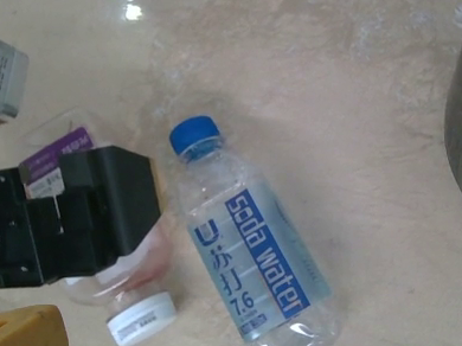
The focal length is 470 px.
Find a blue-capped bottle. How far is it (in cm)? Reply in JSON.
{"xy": [274, 288], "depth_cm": 25.5}
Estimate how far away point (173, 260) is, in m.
0.324
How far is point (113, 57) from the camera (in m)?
0.369
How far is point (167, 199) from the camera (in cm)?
33.6
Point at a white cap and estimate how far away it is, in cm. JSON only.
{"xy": [152, 314], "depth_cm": 27.9}
